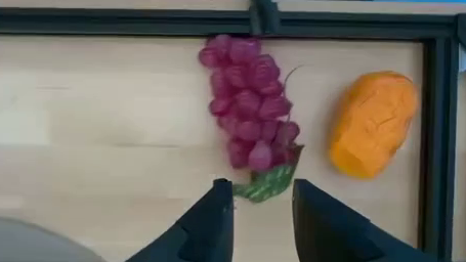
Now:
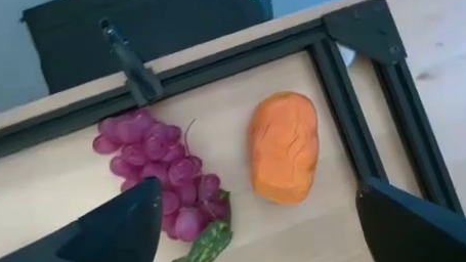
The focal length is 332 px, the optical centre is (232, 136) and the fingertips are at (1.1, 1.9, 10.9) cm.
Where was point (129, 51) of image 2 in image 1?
out of view
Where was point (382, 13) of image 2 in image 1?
out of view
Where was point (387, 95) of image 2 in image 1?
out of view
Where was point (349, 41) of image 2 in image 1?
out of view
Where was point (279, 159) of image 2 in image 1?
[367, 131]
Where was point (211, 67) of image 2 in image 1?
[331, 24]
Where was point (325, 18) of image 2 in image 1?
[459, 18]
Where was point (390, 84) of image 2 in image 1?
out of view
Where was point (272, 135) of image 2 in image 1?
[370, 107]
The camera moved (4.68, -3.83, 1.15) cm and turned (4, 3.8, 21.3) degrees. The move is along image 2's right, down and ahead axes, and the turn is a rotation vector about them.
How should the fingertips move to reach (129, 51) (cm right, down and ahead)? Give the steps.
In image 1: out of view, so can't triangulate
Depth ≈ 26.3 cm
Right of the camera = (x - centre x) · depth / focal length = (129 - 232) · 26.3 / 332 = -8.2 cm
Down from the camera = (y - centre y) · depth / focal length = (51 - 136) · 26.3 / 332 = -6.7 cm
From the fingertips = (right, down, depth) - fingertips = (-8.2, -6.7, 26.3) - (1.1, 1.9, 10.9) = (-9.3, -8.6, 15.4) cm
Would closing now pinch that exact spot? no
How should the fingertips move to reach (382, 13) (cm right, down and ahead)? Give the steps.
In image 1: out of view, so can't triangulate
Depth ≈ 28.1 cm
Right of the camera ≈ 12.9 cm
Down from the camera ≈ -10.5 cm
From the fingertips = (right, down, depth) - fingertips = (12.9, -10.5, 28.1) - (1.1, 1.9, 10.9) = (11.8, -12.4, 17.2) cm
Would closing now pinch that exact spot? no
